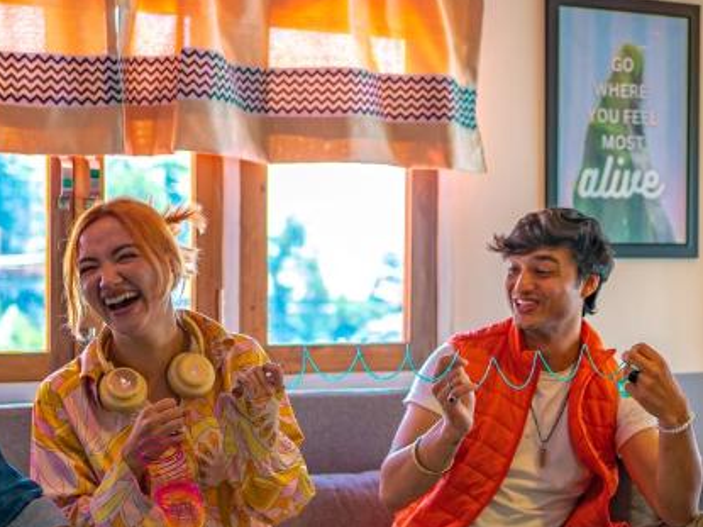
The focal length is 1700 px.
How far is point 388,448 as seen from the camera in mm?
4129

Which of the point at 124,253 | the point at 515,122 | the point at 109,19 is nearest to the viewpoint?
the point at 124,253

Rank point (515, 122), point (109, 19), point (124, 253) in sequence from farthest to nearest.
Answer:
point (515, 122)
point (109, 19)
point (124, 253)

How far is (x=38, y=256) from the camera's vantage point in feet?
13.7

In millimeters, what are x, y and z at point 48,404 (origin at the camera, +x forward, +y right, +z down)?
(3150, -546, 256)

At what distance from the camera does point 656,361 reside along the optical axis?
131 inches

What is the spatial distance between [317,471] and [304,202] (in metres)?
0.83

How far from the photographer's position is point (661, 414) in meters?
3.37

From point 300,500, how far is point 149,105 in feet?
4.32

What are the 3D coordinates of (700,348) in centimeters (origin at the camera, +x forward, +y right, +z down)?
(507, 106, 25)

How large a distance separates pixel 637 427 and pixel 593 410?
0.34 ft

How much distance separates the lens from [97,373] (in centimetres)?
314

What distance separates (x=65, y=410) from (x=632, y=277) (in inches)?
88.9

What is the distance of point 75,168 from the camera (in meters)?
4.19

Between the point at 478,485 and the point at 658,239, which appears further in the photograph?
the point at 658,239

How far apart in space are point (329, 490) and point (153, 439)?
100 centimetres

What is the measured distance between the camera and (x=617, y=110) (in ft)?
16.0

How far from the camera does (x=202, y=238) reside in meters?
4.36

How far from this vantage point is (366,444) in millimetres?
4104

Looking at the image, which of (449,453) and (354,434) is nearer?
(449,453)

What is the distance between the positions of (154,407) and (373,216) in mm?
1788

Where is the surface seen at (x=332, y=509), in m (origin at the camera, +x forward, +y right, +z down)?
(3.80, -0.04, 0.55)

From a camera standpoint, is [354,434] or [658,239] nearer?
[354,434]
